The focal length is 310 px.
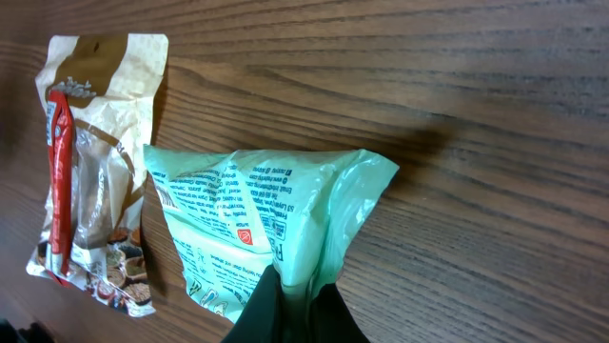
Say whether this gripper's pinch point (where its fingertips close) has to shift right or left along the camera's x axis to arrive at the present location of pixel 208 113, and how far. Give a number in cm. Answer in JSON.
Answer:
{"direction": "left", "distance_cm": 5.9}

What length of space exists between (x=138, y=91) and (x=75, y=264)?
16.1cm

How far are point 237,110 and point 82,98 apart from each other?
121 mm

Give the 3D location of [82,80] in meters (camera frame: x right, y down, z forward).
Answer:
(-0.168, -0.069, 0.234)

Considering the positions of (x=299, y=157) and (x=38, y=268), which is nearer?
(x=299, y=157)

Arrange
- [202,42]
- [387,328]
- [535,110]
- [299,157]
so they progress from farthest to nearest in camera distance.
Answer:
1. [202,42]
2. [387,328]
3. [535,110]
4. [299,157]

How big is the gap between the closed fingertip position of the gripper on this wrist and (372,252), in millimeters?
70

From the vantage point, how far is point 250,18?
169 mm

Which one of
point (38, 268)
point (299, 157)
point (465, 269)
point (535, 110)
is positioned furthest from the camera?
point (38, 268)

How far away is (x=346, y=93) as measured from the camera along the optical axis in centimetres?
14.9

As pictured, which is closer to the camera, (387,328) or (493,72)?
(493,72)

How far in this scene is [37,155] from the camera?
334 mm

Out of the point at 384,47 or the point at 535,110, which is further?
the point at 384,47

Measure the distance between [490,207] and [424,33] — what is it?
3.01 inches

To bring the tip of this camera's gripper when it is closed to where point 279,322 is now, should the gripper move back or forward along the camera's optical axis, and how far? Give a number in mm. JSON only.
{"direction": "back", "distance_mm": 25}

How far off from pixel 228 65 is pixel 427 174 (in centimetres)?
12.6

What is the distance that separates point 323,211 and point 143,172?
7.96 inches

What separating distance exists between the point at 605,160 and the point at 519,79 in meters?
0.040

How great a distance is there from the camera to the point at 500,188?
0.123 m

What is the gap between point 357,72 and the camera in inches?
5.69

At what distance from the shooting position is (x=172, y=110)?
8.37 inches

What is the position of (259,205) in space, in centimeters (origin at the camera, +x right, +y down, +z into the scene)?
(-1.3, 1.0, 9.1)

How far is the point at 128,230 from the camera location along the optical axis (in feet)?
0.811

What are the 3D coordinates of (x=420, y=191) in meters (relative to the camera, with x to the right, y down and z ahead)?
(0.053, 0.009, 0.139)

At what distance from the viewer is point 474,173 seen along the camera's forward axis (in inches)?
4.99

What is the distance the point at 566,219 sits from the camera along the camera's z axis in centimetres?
11.4

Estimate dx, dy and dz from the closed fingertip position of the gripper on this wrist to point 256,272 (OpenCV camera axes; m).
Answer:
(-0.016, 0.001, 0.012)
